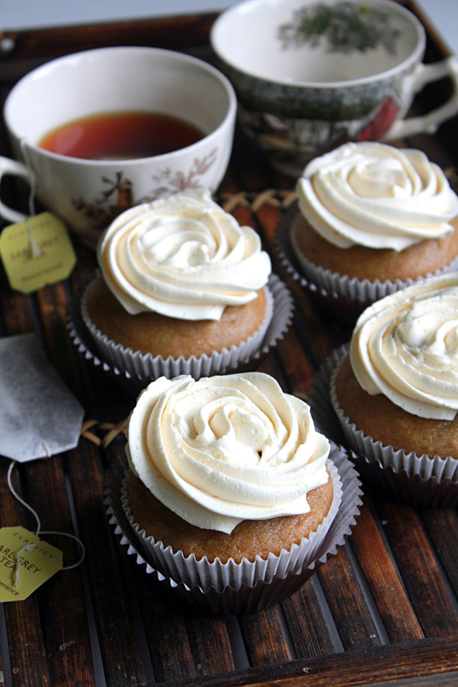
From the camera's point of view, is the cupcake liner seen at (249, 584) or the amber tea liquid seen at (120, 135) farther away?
The amber tea liquid.
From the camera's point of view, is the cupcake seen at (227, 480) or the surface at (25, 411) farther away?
The surface at (25, 411).
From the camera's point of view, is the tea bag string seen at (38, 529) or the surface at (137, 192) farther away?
The surface at (137, 192).
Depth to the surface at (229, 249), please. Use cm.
About 39.8cm.
